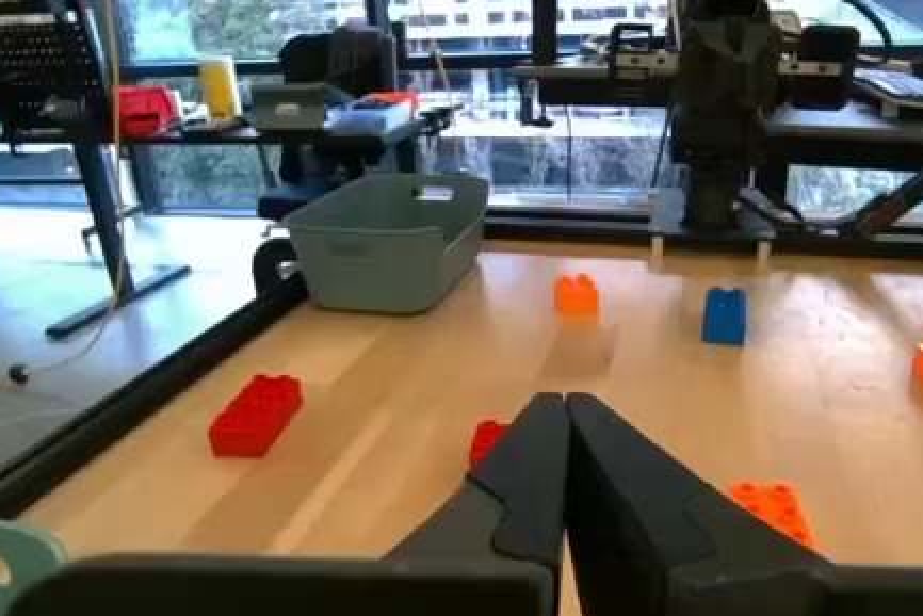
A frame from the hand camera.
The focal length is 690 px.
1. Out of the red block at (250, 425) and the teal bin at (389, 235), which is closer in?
the red block
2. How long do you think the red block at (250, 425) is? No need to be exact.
7 cm
